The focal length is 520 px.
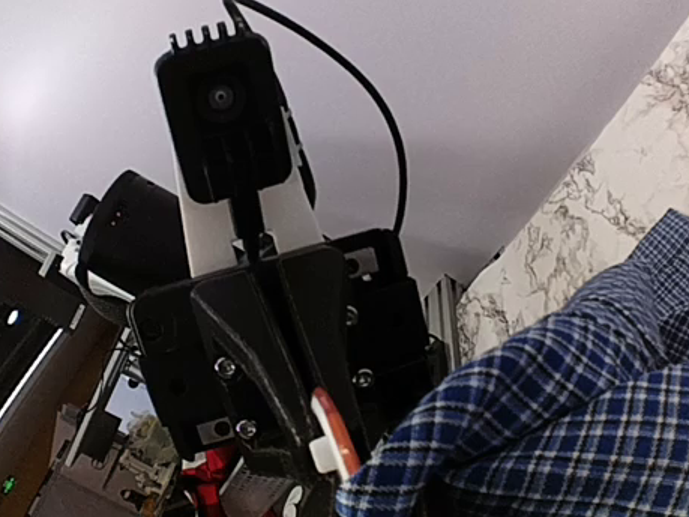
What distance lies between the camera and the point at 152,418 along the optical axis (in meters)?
3.350

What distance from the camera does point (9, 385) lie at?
3.989m

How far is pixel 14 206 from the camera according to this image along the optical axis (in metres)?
0.704

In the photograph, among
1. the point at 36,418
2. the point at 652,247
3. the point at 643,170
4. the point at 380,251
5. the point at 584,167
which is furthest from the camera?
the point at 36,418

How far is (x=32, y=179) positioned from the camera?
2.210ft

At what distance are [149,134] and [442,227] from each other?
392 millimetres

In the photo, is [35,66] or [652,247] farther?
[35,66]

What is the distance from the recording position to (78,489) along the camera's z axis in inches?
117.94

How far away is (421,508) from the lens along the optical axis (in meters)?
0.082

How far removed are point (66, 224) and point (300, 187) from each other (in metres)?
0.673

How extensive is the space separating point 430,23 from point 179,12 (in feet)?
0.941

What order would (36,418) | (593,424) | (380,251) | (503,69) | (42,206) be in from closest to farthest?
(593,424)
(380,251)
(503,69)
(42,206)
(36,418)

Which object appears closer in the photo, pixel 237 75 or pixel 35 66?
pixel 237 75

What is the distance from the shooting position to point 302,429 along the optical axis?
101mm

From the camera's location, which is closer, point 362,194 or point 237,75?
point 237,75

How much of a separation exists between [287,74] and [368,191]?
0.559ft

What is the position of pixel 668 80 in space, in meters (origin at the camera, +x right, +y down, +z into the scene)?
(0.301, -0.163, 0.396)

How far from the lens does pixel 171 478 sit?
9.491ft

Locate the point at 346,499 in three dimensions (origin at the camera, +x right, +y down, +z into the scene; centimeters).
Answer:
(0.0, 3.7, 7.4)

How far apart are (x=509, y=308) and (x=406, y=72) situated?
279 mm

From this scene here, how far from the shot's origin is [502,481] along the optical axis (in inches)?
3.54

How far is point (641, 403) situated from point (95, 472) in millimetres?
3780

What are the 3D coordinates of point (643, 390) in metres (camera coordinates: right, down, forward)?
(0.067, 0.030, 0.101)
